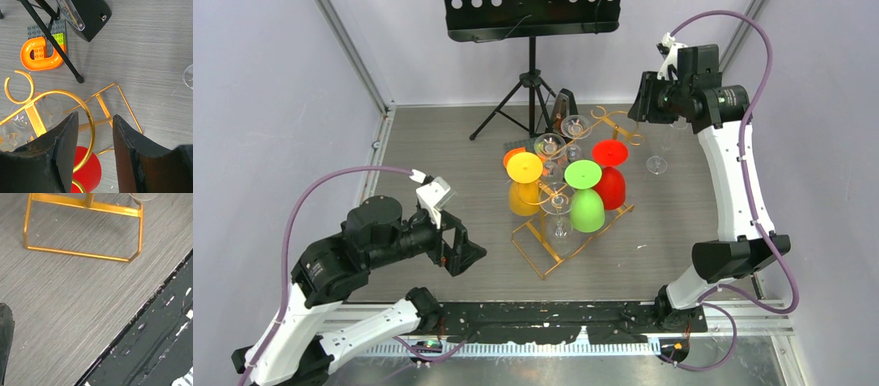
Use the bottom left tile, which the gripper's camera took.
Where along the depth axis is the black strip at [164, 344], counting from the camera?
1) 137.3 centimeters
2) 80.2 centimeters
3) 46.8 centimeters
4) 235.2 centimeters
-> 3
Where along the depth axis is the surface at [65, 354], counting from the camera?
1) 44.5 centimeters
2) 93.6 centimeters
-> 1
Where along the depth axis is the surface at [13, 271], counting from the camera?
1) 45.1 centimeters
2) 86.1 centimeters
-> 1
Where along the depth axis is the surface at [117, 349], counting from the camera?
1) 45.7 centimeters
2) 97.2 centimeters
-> 1
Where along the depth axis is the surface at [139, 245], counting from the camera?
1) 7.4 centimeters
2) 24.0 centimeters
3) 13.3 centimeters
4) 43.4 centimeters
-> 4
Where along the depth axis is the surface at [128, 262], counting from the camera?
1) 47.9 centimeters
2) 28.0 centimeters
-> 1
